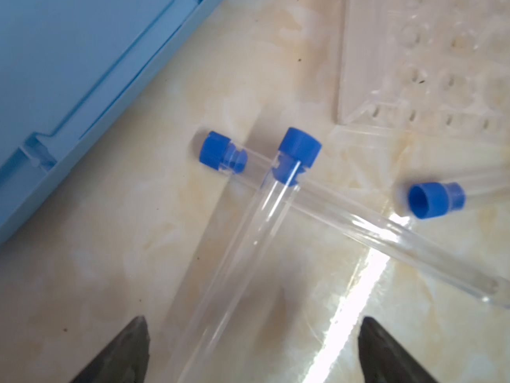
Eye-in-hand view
**Is the test tube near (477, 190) closer to the right or left edge of the photo?**
right

**If this photo were rotated 180 degrees, would the test tube end up left of centre?**
yes

